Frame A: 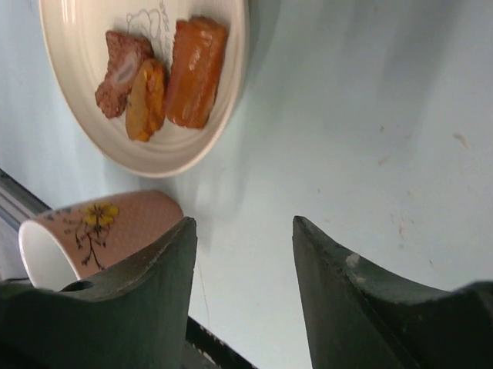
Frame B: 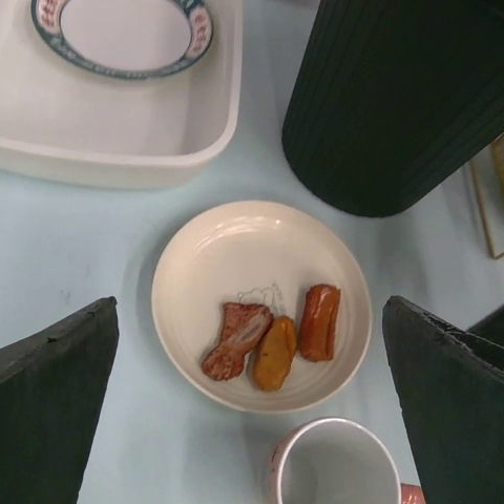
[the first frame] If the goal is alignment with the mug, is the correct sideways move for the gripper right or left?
left
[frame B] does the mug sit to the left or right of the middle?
right
